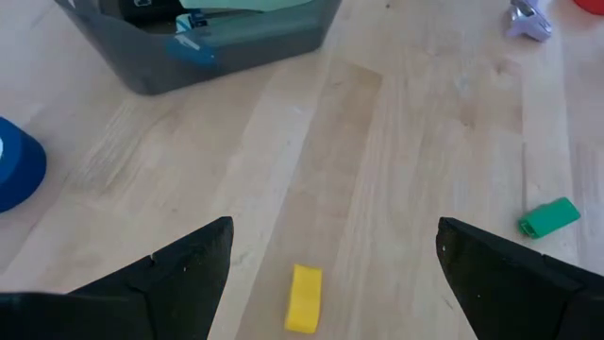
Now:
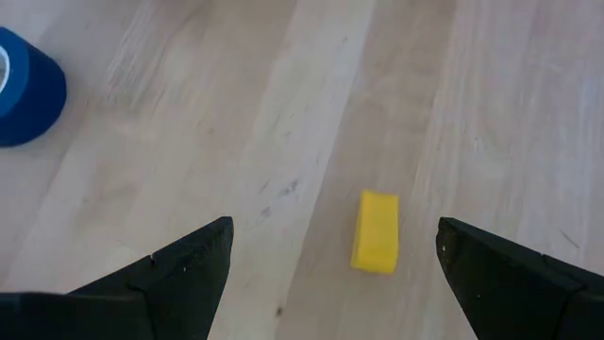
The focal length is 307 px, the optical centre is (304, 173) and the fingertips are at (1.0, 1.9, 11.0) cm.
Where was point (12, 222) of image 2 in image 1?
out of view
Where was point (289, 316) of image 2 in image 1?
out of view
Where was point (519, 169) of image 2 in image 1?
[414, 248]
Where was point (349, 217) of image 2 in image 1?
[284, 288]
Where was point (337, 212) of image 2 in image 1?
[274, 282]
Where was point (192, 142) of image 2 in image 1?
[156, 219]
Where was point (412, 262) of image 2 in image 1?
[332, 324]
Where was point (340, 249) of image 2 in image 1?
[275, 313]
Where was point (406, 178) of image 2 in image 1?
[330, 254]
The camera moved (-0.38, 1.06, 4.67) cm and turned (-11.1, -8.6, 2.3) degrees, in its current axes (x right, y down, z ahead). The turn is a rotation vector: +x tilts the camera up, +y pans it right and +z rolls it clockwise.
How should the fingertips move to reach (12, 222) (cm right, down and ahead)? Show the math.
Same point in image 1: out of view, so can't triangulate
Depth ≈ 16.0 cm
Right of the camera ≈ -15.4 cm
Down from the camera ≈ 2.6 cm
Offset = (right, down, depth) - fingertips = (-15.4, 2.6, 16.0) - (1.0, 1.9, 11.0) = (-16.4, 0.7, 5.0) cm
Is that point where the fingertips would close? no
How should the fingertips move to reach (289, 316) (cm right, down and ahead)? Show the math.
Same point in image 1: out of view, so can't triangulate
Depth ≈ 15.0 cm
Right of the camera = (x - centre x) · depth / focal length = (289 - 304) · 15.0 / 307 = -0.7 cm
Down from the camera = (y - centre y) · depth / focal length = (316 - 173) · 15.0 / 307 = 7.0 cm
Offset = (right, down, depth) - fingertips = (-0.7, 7.0, 15.0) - (1.0, 1.9, 11.0) = (-1.7, 5.1, 4.0) cm
Is that point where the fingertips would close? no
